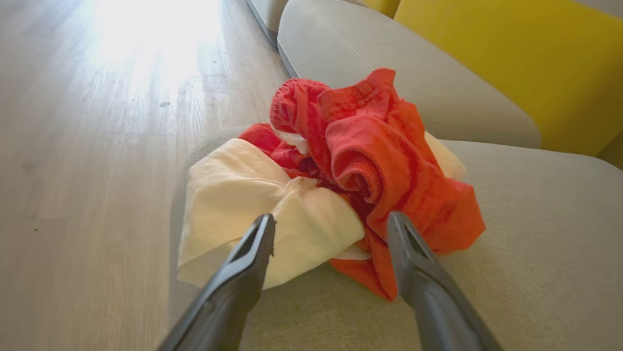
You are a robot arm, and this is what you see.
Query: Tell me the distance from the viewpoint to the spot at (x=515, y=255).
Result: 27.2 cm
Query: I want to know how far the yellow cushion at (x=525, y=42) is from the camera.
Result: 88.7 cm
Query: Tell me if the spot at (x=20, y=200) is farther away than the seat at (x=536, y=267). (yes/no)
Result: Yes
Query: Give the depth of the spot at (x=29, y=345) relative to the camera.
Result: 42.4 cm
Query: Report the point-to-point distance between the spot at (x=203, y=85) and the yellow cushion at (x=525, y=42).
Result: 114.5 cm
